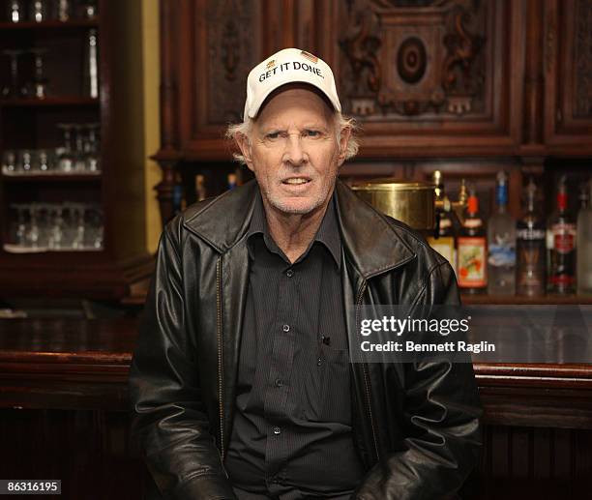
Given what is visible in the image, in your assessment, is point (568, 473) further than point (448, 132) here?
No

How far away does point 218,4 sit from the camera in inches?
131

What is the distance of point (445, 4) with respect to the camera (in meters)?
3.21

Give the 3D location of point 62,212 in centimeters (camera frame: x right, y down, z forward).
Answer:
(-95, -15, 346)

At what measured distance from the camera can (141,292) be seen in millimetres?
3289

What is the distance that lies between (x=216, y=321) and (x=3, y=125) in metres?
2.22

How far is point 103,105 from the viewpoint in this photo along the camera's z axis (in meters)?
3.23

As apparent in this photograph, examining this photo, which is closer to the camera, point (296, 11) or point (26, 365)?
point (26, 365)

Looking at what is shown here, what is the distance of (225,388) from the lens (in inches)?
59.4

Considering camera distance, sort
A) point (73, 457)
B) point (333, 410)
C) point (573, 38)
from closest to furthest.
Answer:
1. point (333, 410)
2. point (73, 457)
3. point (573, 38)

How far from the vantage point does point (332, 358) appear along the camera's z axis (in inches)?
59.4

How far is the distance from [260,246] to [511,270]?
5.53ft

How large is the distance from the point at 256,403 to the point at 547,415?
55 centimetres

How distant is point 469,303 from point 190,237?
1.58 metres

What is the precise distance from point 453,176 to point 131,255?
1.33 metres

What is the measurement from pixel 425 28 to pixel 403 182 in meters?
1.44

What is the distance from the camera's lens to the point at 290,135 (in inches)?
60.2

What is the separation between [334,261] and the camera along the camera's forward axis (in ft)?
5.18

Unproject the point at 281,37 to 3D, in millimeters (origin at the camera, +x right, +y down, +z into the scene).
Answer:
(-58, -821, 3273)

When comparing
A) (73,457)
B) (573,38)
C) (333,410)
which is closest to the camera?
(333,410)

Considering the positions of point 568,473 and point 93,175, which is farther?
point 93,175

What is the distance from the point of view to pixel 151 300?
1.56 meters

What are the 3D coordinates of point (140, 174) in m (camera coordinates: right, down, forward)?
(-0.66, -0.32, 3.58)
